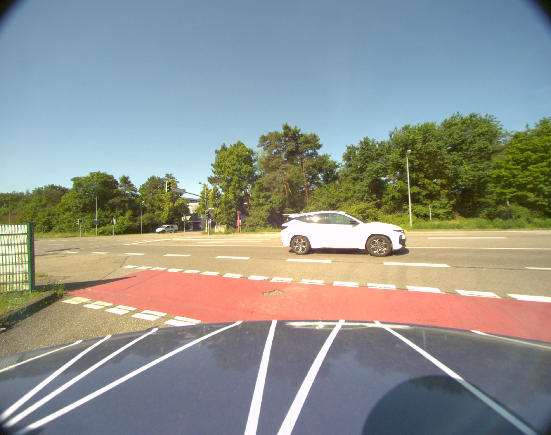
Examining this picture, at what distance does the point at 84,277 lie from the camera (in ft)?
20.1

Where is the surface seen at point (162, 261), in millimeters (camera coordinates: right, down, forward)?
(-4706, 1823, 8249)

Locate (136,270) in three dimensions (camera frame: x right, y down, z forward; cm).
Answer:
(-488, 185, 693)

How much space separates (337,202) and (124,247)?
24.7m

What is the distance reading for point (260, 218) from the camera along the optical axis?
102 feet

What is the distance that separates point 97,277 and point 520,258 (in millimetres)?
12318

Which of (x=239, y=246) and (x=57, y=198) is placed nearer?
(x=239, y=246)

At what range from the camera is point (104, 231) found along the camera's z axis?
41.7m

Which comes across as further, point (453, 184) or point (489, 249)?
point (453, 184)

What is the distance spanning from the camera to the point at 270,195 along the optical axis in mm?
30465

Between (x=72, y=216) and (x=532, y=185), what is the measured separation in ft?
266

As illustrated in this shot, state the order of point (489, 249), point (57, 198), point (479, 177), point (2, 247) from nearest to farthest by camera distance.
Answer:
point (2, 247) < point (489, 249) < point (479, 177) < point (57, 198)

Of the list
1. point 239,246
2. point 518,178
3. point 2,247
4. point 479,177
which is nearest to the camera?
point 2,247

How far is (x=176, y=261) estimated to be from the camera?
8.05m

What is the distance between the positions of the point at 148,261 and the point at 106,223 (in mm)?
49458

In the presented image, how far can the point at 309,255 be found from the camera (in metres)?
7.35

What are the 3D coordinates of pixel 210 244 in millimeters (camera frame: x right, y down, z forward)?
(-4351, 1807, 13176)

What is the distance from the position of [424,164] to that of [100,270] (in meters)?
33.7

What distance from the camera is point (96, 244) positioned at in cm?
1708

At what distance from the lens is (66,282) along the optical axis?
5.73 m

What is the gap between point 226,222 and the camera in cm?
3347

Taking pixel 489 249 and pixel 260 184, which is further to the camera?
pixel 260 184

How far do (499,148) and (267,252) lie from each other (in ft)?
118
